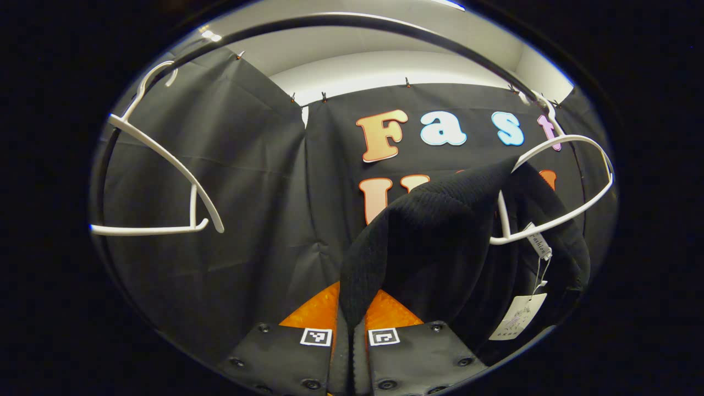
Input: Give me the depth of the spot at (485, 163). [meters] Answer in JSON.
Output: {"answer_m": 0.594}
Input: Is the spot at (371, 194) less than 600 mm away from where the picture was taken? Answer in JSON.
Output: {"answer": false}
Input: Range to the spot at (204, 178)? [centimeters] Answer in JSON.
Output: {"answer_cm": 41.4}
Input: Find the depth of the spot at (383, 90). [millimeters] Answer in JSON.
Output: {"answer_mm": 918}
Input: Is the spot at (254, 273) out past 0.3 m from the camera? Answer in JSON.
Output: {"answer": true}
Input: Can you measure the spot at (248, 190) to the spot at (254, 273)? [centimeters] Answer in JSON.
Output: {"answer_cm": 36.6}
